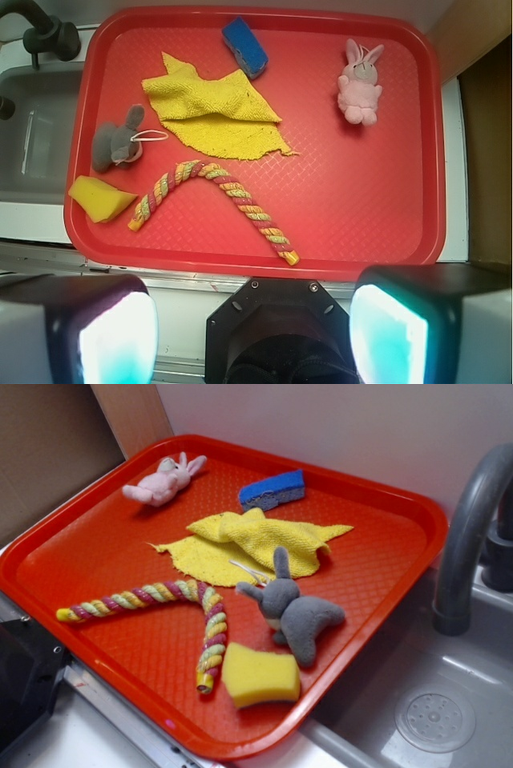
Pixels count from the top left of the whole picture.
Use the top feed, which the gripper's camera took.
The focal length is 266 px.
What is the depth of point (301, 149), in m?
0.30
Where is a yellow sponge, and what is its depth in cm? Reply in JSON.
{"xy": [100, 200], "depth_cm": 27.7}
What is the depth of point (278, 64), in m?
0.31
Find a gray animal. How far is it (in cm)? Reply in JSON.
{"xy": [116, 142], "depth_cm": 27.3}
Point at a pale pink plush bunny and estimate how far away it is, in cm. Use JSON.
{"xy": [360, 83], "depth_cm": 28.7}
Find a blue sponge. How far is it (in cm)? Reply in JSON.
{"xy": [243, 46], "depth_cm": 30.1}
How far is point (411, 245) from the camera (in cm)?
28.9
